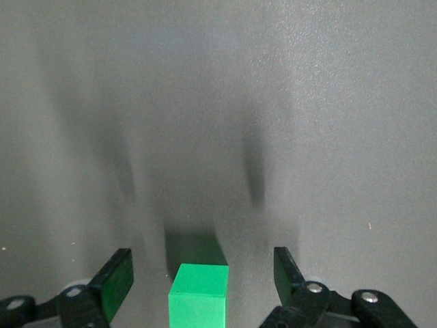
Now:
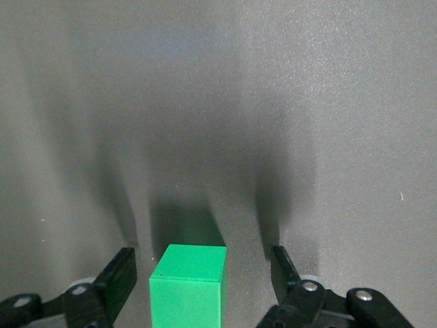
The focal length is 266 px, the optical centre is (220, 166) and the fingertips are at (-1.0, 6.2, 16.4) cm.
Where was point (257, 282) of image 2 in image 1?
[253, 294]
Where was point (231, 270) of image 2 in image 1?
[232, 285]
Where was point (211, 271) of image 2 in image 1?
[217, 287]
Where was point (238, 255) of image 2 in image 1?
[238, 272]
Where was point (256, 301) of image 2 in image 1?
[251, 308]
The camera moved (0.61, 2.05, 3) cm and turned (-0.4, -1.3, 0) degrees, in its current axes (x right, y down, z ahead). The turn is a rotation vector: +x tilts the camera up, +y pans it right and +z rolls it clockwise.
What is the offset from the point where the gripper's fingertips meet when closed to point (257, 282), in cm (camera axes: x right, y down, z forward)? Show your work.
In image 1: (253, 294)
Lens distortion: small, but the parallax is too slight for a reliable depth
Depth ~ 15.3 cm
Right of the camera = (x - centre x) * depth / focal length = (257 - 220) * 15.3 / 266 = 2.1 cm
Down from the camera = (y - centre y) * depth / focal length = (282 - 166) * 15.3 / 266 = 6.7 cm
From the fingertips = (right, down, depth) - fingertips = (2.1, 6.7, 15.3) - (-1.0, 6.2, 16.4) = (3.1, 0.5, -1.1) cm
Between the fingers? maybe
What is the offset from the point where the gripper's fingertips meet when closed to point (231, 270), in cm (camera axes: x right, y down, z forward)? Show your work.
In image 1: (232, 285)
Lens distortion: small
Without the rotation = (232, 285) rotated by (0.4, 1.3, 0) degrees = (238, 283)
Disparity in y = 283 - 270 = 13 px
Pixels from centre = 283 - 166 = 117 px
Depth = (focal length * move down - pixels from centre * move ahead) / disparity = (266 * 2.05 - 117 * 3) / 13 = (545.3 - 351) / 13 = 194.3 / 13 = 14.9 cm
Right of the camera = (x - centre x) * depth / focal length = (231 - 220) * 14.9 / 266 = 0.6 cm
Down from the camera = (y - centre y) * depth / focal length = (270 - 166) * 14.9 / 266 = 5.8 cm
From the fingertips = (right, down, depth) - fingertips = (0.6, 5.8, 14.9) - (-1.0, 6.2, 16.4) = (1.6, -0.4, -1.5) cm
Between the fingers? yes
